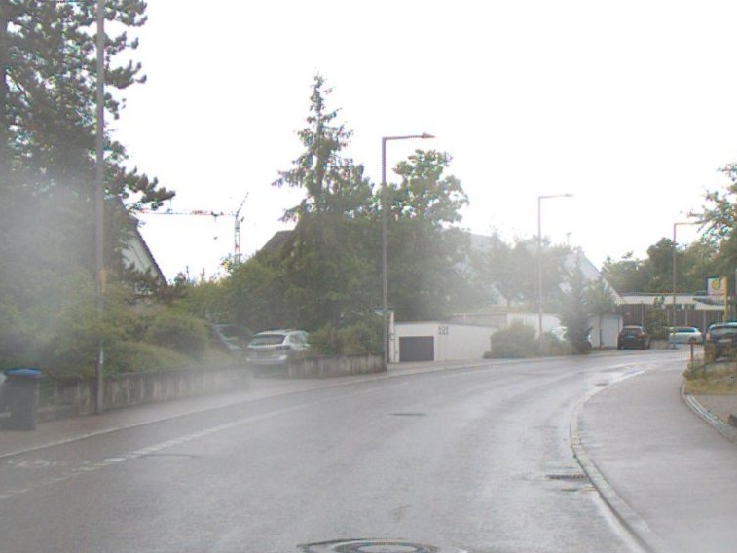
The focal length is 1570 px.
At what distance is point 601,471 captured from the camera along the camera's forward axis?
63.0ft

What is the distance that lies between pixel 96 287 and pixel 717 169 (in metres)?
13.8

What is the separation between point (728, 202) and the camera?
2348cm

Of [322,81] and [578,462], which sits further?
[322,81]

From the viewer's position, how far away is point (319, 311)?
193 ft

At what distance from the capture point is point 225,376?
39632mm

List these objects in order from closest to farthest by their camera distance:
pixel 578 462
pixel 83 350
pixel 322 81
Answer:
pixel 578 462, pixel 83 350, pixel 322 81

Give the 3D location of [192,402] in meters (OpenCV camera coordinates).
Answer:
(-4.03, 2.75, 35.97)

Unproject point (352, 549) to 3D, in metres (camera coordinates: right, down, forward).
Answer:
(-0.12, 2.01, 12.09)

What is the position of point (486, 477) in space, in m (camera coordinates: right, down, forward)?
(1.44, 2.32, 18.99)

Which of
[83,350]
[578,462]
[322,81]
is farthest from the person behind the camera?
[322,81]

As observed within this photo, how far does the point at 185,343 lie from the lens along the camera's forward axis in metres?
38.0

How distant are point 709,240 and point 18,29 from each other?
61.6 feet

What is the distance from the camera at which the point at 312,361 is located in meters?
49.8

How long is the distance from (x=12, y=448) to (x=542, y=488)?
8.03 m

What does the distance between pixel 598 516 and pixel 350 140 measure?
1791 inches

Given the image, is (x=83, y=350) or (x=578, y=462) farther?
(x=83, y=350)

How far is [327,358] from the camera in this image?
50410 mm

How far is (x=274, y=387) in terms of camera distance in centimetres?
4394

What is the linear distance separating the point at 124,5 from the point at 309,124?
2312 centimetres

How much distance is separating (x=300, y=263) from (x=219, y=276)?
841 cm

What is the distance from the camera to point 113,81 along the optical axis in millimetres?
35898
